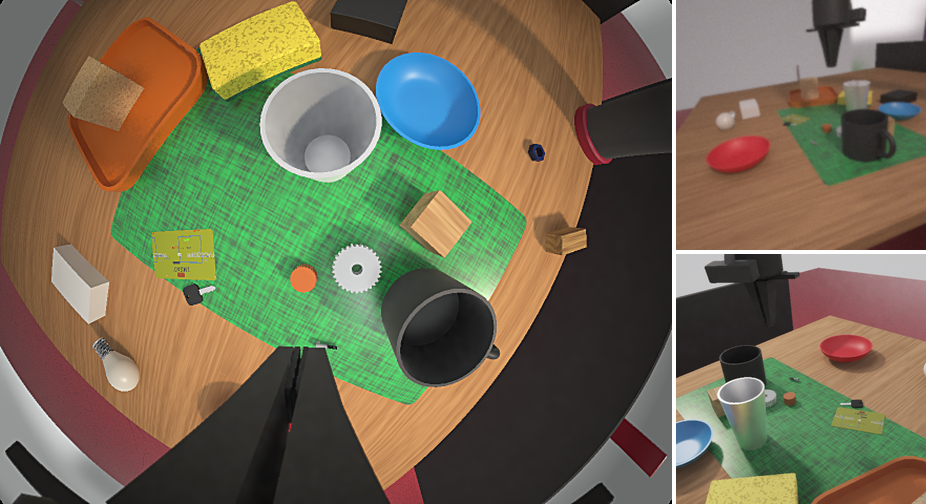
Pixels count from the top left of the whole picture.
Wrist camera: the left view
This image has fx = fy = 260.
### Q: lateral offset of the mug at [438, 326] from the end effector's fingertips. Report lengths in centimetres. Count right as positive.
+12

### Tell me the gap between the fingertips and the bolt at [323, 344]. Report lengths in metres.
0.17

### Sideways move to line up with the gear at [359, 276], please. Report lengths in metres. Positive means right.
+0.04

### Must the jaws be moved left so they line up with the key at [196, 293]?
yes

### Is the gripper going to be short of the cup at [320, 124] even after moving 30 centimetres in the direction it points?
no

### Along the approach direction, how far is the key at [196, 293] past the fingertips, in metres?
0.16

